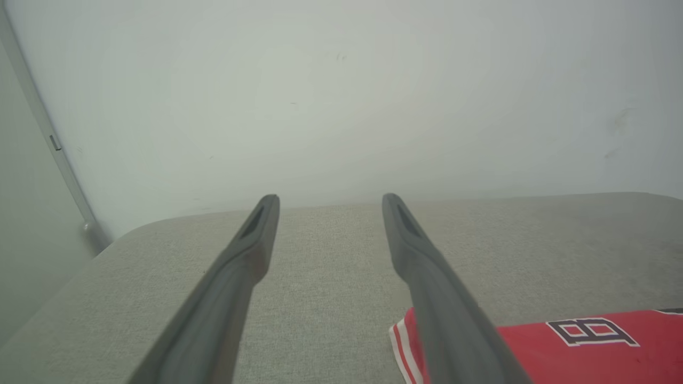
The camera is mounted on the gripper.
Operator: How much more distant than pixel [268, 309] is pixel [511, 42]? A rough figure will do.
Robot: Roughly 28cm.
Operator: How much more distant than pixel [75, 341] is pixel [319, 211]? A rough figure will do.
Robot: Roughly 22cm.
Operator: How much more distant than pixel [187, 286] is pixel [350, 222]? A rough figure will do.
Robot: Roughly 12cm.
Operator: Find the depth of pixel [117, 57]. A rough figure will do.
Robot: Its depth is about 52cm.
